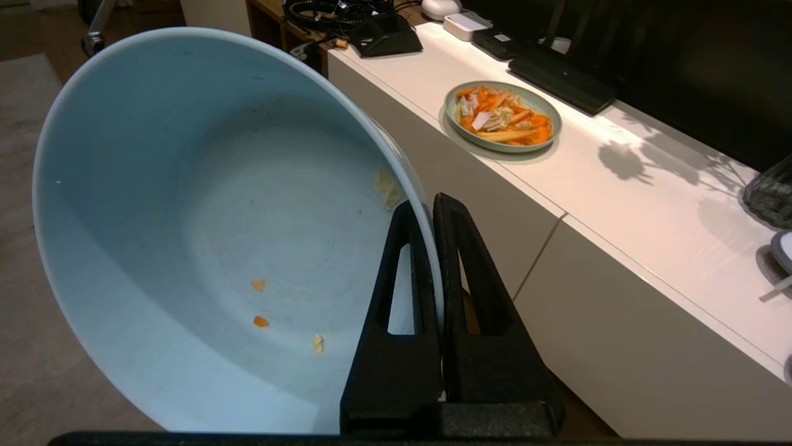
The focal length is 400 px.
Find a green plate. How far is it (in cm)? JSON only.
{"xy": [534, 101], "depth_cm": 71.3}
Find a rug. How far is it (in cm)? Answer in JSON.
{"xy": [62, 398], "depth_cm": 70.4}
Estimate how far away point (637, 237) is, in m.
0.540
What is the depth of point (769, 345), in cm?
44.2
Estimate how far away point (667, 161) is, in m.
0.667
